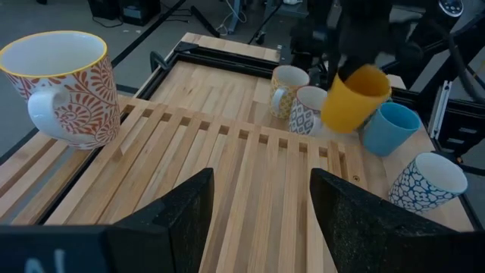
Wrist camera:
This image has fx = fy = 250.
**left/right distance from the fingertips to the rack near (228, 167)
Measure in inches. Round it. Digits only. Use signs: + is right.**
-1

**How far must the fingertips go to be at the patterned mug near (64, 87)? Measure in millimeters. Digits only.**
202

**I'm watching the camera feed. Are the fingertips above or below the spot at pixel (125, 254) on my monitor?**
above

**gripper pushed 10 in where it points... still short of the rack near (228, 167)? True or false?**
false

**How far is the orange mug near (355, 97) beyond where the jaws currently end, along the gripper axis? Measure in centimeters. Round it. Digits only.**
27

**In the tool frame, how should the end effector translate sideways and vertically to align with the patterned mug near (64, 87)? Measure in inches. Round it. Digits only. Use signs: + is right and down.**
-6, -1

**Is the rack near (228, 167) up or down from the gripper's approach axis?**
down

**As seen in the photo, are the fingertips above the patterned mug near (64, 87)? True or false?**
false

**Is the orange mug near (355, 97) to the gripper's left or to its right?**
right

